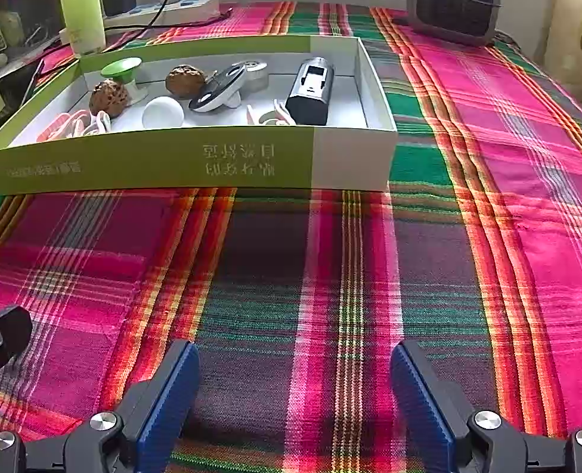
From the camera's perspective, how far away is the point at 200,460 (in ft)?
0.32

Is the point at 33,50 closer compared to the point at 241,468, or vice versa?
the point at 241,468

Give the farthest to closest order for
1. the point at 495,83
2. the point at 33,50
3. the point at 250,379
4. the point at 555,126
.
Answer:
the point at 33,50, the point at 495,83, the point at 555,126, the point at 250,379

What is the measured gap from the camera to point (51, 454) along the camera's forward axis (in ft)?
0.19

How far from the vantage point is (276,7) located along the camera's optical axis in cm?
47.1

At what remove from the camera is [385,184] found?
0.572 feet

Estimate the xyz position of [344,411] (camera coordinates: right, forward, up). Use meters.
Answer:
(0.017, 0.108, -0.056)

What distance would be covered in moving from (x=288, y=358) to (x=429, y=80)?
26.4 cm

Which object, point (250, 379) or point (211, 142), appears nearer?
point (250, 379)

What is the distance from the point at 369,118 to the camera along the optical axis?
21.7cm

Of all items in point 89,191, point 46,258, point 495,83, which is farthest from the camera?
point 495,83

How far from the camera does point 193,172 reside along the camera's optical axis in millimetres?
172

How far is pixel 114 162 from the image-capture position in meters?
0.17

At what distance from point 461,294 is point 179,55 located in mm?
262

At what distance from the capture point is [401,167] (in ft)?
0.63

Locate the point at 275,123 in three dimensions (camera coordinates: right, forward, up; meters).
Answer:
(-0.009, 0.197, 0.063)

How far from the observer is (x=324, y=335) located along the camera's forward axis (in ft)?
0.42

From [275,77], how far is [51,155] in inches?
6.89

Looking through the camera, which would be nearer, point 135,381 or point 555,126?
point 135,381

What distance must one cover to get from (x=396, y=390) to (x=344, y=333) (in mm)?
31

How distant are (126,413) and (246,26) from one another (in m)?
0.43

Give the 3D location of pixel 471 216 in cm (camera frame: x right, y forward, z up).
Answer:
(9.0, 16.7, 1.1)

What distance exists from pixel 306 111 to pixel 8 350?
197 millimetres
